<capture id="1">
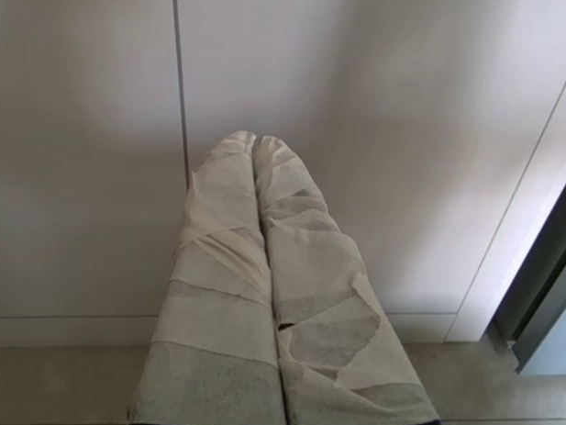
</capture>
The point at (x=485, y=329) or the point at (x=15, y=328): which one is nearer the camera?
point at (x=15, y=328)
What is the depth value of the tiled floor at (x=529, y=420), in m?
1.098
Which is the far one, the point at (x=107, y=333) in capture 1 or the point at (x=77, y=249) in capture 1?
point at (x=107, y=333) in capture 1
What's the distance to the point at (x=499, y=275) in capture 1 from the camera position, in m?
1.045
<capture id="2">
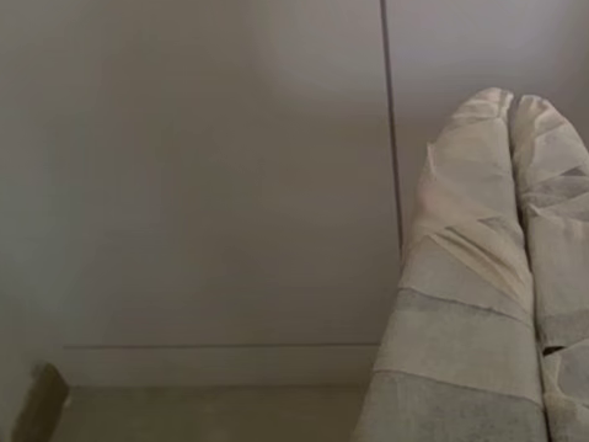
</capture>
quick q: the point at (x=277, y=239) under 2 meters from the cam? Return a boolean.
true
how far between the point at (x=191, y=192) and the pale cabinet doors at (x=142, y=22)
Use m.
0.214
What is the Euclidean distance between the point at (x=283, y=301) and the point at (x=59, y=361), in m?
0.336
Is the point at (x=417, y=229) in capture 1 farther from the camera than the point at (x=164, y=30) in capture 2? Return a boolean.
true
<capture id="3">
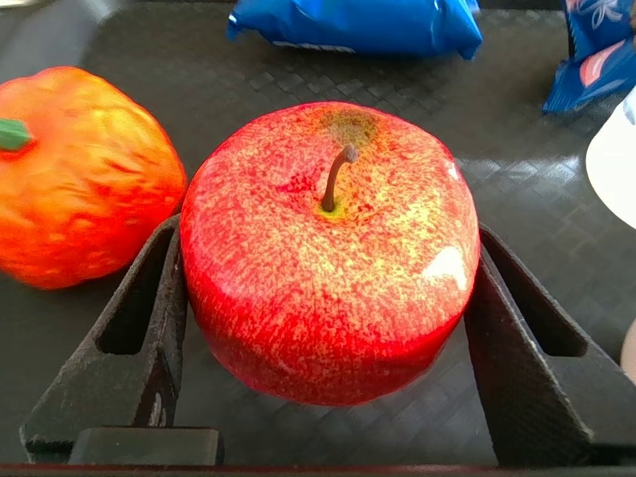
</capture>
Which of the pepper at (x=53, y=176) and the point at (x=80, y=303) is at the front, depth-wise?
pepper at (x=53, y=176)
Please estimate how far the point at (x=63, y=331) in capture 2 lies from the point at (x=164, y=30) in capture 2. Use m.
0.518
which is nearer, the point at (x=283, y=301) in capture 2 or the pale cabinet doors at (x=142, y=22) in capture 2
pale cabinet doors at (x=142, y=22) in capture 2
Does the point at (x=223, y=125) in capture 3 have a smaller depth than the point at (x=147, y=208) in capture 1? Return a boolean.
true
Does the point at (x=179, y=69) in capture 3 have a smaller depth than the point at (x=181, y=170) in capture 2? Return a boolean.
true
